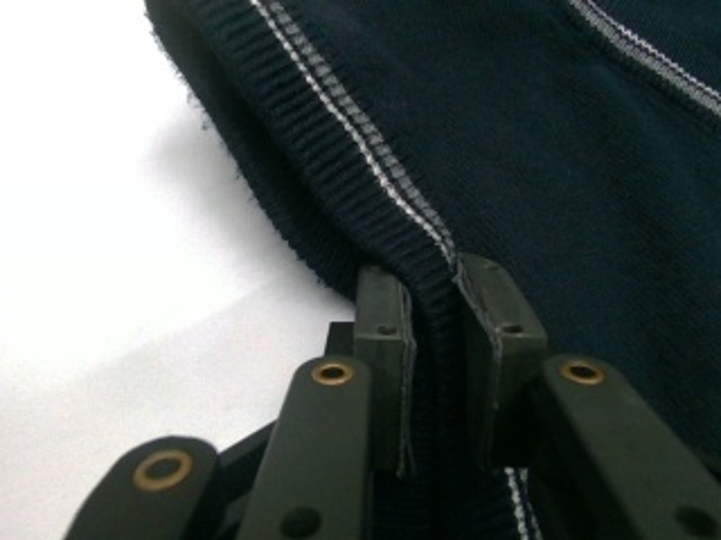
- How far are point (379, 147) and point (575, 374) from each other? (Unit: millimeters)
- 54mm.
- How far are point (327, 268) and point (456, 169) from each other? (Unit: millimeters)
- 43mm.
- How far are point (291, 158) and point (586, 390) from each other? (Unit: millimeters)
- 66mm.
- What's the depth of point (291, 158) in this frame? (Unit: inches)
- 3.8in.
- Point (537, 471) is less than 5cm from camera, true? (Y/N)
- N.
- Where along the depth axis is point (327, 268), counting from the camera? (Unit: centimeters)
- 9.8cm.
